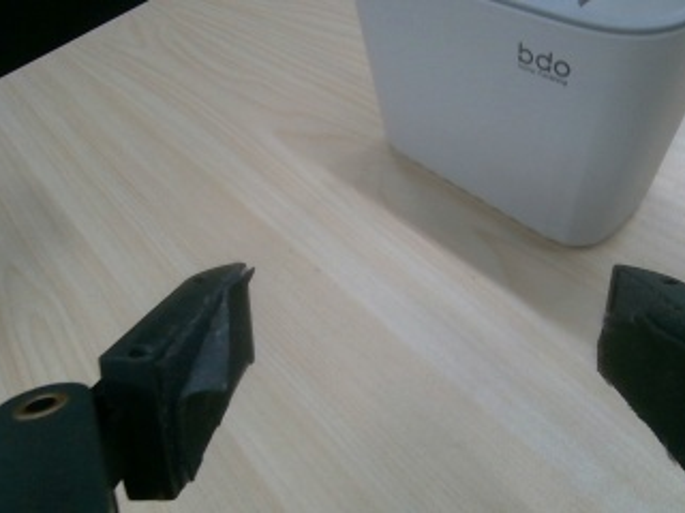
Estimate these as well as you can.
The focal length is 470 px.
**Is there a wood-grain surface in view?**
Yes, there is.

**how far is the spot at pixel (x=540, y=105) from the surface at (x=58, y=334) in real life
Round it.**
Looks like 10 inches.

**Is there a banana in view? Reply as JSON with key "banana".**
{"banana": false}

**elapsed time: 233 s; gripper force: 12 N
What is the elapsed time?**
The elapsed time is 233 s.

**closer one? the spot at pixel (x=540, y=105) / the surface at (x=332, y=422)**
The spot at pixel (x=540, y=105) is nearer.

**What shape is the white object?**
It is box-like with rounded corners, and it narrows toward the bottom.

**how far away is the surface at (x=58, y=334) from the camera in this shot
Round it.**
10 inches or so.

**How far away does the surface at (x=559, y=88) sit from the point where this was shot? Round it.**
About 6 inches.

